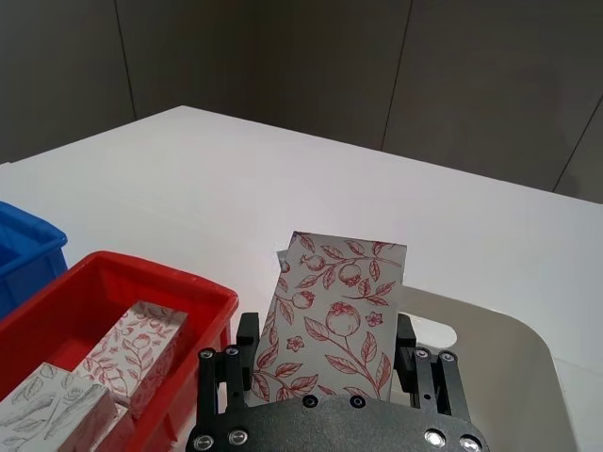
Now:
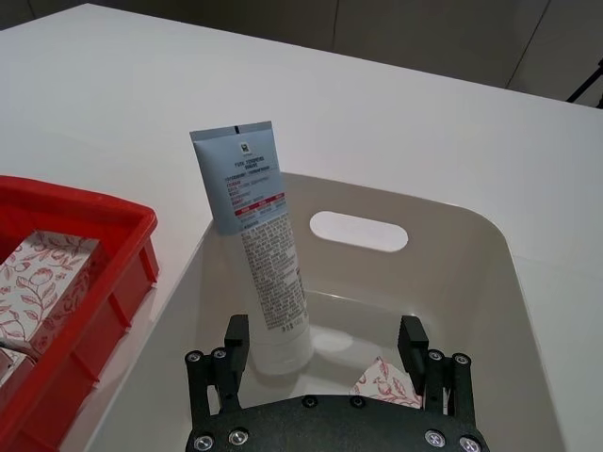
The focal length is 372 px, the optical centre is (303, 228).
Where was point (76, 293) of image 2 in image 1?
[166, 358]
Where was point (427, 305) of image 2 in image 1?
[475, 405]
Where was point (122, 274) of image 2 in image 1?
[209, 347]
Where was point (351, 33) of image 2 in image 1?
[400, 126]
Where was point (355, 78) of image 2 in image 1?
[407, 178]
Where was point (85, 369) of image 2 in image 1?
[170, 429]
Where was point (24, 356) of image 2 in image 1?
[126, 410]
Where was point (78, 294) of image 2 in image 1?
[167, 359]
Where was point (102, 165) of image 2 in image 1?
[185, 244]
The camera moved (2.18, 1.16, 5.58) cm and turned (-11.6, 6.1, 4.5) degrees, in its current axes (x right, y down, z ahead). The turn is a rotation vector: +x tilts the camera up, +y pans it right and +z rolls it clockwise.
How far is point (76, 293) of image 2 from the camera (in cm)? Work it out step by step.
Same point in image 1: (166, 358)
Lens distortion: small
Corrected for the turn = (166, 358) rotated by (11.6, -6.1, -4.5) degrees = (135, 293)
Shift in x = 135 - 76 = 59 px
Pixels from centre = 135 - 303 = -168 px
Depth = (focal length × move right - pixels from centre × move ahead) / shift = (372 × 2.18 - (-168) × 5.58) / 59 = (810.96 - (-937.44)) / 59 = 1748.4 / 59 = 29.6 cm
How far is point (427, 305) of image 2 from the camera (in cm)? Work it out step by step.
Same point in image 1: (475, 405)
Lens distortion: small
Corrected for the turn = (475, 405) rotated by (11.6, -6.1, -4.5) degrees = (429, 304)
Shift in x = 429 - 427 = 2 px, too small to triangulate
Depth ≈ 33.3 cm
